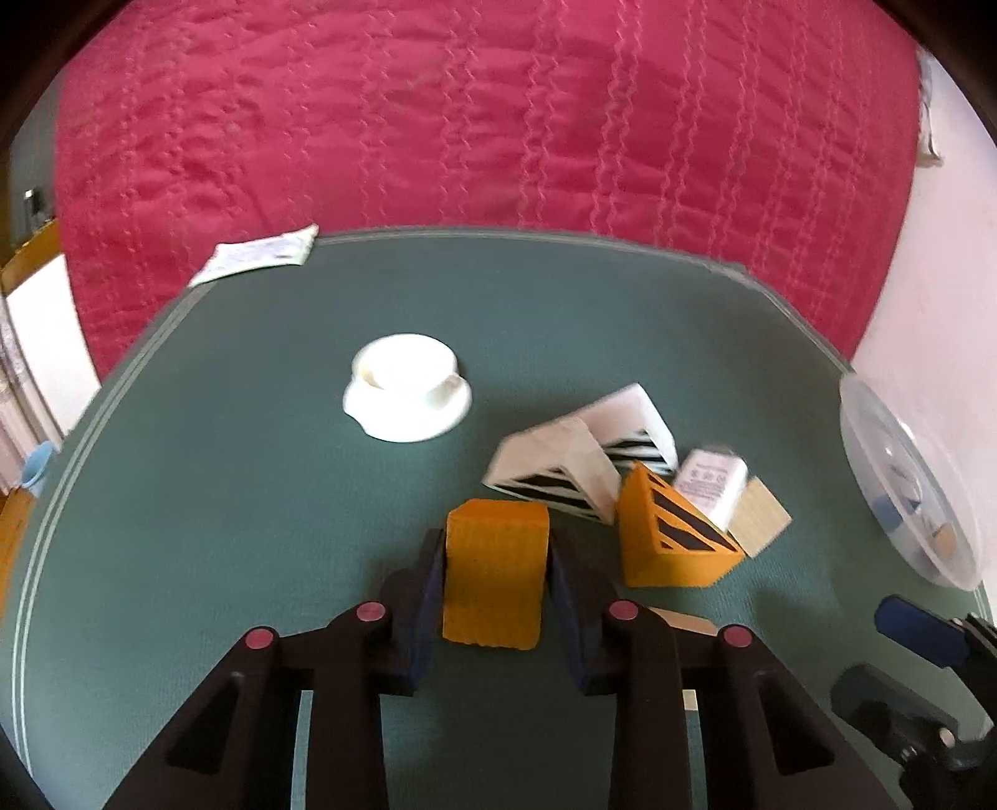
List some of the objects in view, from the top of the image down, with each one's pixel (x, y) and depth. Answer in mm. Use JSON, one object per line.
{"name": "white cup", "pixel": [402, 387], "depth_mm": 169}
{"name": "white saucer", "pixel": [381, 420], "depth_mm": 174}
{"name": "white striped triangular block", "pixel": [626, 422], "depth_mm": 169}
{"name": "white striped triangular block", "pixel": [559, 465], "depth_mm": 142}
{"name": "small white box", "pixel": [714, 482], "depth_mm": 144}
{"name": "wooden block", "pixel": [758, 518], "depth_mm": 149}
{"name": "wooden block", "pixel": [665, 541], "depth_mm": 118}
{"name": "wooden block", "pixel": [695, 624], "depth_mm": 120}

